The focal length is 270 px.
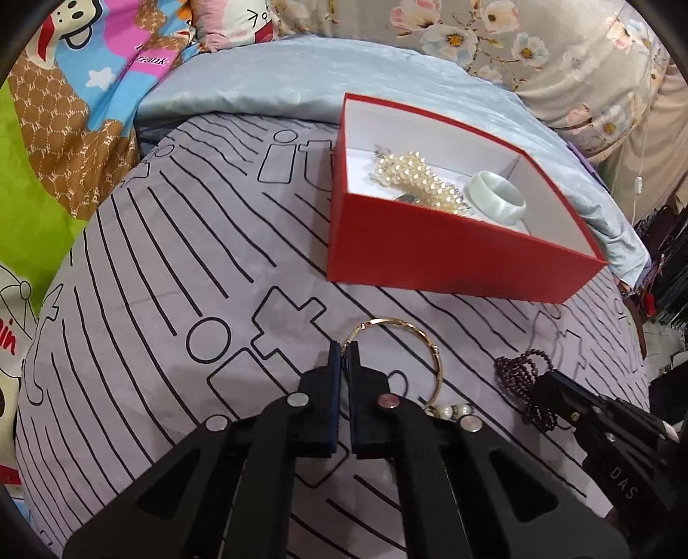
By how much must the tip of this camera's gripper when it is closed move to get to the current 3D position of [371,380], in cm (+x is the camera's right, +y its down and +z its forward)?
(1.1, 0.3, -3.7)

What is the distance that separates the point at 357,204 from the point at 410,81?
0.536 metres

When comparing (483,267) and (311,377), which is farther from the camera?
(483,267)

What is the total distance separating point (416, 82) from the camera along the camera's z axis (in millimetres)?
454

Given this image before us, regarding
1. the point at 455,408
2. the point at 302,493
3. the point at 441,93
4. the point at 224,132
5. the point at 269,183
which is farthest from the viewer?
the point at 441,93

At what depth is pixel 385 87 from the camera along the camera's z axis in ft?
1.178

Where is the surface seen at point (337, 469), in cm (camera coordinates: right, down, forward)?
(-0.3, 9.1, 10.4)

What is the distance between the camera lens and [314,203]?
0.662 ft

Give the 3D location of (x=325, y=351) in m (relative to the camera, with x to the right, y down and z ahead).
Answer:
(-0.010, 0.038, 0.138)

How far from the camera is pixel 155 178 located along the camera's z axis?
0.628ft

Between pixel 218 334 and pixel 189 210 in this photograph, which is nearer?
pixel 218 334

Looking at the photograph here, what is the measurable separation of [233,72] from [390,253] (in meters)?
0.448

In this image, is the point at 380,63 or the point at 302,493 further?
the point at 380,63

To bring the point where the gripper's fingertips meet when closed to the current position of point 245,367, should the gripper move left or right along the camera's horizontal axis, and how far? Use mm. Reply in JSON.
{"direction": "left", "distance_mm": 50}

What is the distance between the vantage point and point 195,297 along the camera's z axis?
0.452 ft

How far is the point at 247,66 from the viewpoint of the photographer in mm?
351

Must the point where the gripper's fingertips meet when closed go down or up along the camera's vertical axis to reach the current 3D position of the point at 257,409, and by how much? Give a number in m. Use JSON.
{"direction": "down", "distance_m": 0.028}

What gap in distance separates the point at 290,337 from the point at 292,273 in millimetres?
42

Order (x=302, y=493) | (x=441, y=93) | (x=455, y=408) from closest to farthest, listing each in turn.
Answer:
(x=302, y=493)
(x=455, y=408)
(x=441, y=93)

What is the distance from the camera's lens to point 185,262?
0.149 m

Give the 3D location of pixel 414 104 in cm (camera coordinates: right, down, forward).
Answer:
(10.5, -26.0, 32.1)

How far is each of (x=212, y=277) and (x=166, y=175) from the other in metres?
0.140

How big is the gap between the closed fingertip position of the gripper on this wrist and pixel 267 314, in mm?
47

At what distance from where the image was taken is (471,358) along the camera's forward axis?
0.489 ft

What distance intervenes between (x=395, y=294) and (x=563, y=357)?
16.2cm

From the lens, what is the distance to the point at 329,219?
0.192 m

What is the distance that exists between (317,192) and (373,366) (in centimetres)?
14.4
